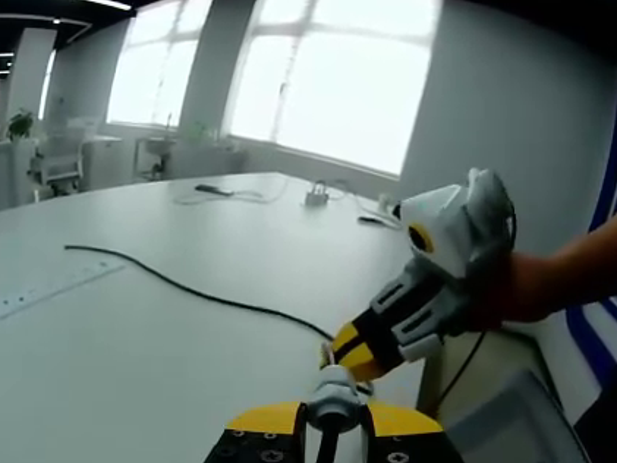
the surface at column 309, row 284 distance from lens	66 centimetres
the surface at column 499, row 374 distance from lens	165 centimetres
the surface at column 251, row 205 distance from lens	120 centimetres
